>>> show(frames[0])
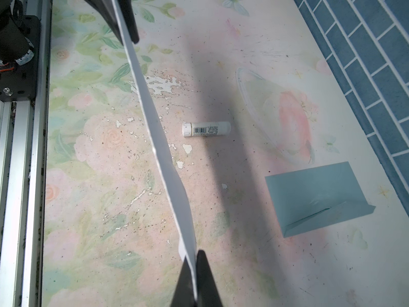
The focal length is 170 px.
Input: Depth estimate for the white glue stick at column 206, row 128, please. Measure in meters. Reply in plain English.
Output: The white glue stick at column 206, row 128 sits about 0.344 m away.
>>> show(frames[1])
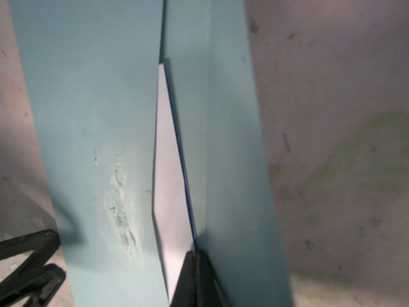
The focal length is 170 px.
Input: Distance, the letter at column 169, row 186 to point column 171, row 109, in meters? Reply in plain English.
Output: Straight line: 0.036 m.
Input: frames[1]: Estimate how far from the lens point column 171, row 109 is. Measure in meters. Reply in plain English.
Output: The camera is 0.080 m from point column 171, row 109.
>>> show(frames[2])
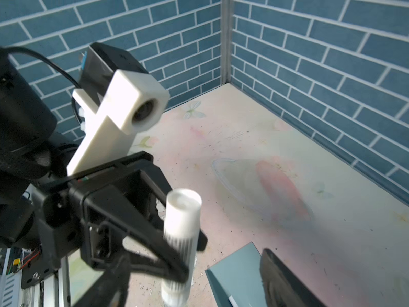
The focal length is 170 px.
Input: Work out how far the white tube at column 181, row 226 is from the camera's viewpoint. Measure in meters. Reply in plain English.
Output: Around 0.107 m.
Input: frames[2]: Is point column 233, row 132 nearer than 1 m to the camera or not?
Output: Yes.
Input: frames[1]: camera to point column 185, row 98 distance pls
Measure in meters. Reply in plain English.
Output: Around 0.078 m.
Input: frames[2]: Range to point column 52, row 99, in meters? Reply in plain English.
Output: Looks like 0.505 m.
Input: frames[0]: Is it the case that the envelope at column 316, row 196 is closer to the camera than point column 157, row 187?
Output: No.
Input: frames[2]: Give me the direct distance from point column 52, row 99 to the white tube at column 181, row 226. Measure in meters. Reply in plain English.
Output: About 0.634 m, straight-line.
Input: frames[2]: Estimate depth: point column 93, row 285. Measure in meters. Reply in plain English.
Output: The camera is 0.066 m from point column 93, row 285.
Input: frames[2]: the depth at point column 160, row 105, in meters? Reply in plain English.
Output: About 0.118 m.
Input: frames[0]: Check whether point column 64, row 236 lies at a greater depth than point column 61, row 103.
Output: No.
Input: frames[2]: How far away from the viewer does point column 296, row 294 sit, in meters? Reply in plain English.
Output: It's about 0.065 m away.
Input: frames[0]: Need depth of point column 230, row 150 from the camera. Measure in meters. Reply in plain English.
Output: Roughly 0.367 m.
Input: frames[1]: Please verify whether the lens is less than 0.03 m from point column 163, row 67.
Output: No.
